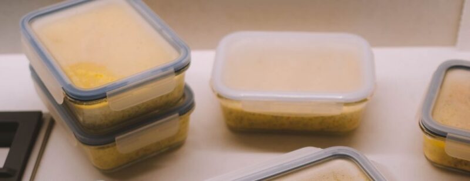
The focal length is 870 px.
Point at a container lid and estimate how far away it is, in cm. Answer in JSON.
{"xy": [127, 126], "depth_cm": 105.8}
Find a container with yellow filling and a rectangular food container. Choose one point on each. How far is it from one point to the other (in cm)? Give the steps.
Container with yellow filling: pixel (294, 81), depth ≈ 114.5 cm
Rectangular food container: pixel (128, 134), depth ≈ 105.6 cm
Offset across the image ≈ 21.6 cm
Depth offset = 114.5 − 105.6 = 8.9 cm
Distance = √(offset across the image² + depth offset²) = √(21.6² + 8.9²) = 23.4 cm
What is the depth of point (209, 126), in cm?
117.3
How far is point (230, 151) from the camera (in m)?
1.13
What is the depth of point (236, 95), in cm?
110.3
